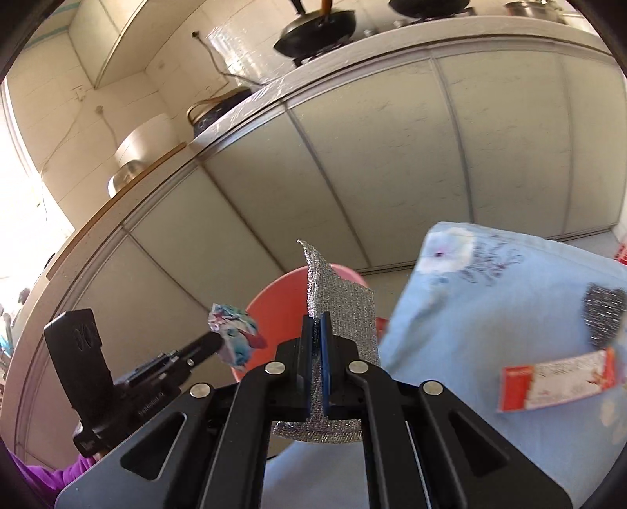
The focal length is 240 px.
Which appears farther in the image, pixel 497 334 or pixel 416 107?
pixel 416 107

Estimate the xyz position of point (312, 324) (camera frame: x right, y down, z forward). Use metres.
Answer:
(-0.001, 0.033, 0.116)

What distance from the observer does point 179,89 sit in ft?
3.37

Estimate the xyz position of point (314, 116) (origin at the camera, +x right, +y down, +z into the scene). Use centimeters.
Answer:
(0.1, -36.9, 55.2)

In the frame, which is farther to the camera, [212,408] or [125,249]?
[125,249]

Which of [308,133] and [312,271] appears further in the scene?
[308,133]

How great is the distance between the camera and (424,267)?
0.940ft

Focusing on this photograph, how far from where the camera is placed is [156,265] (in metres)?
0.57

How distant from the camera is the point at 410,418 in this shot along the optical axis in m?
0.06

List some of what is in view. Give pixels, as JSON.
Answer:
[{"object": "silver mesh cloth", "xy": [340, 309]}]

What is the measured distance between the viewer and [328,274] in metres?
0.16

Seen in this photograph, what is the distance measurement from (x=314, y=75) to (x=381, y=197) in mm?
394

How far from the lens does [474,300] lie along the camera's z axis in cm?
22.2

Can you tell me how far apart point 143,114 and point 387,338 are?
1638 millimetres

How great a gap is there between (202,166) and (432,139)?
738mm

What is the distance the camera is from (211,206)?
0.77m

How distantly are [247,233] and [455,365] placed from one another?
84.5cm

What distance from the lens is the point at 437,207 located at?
2.115 ft
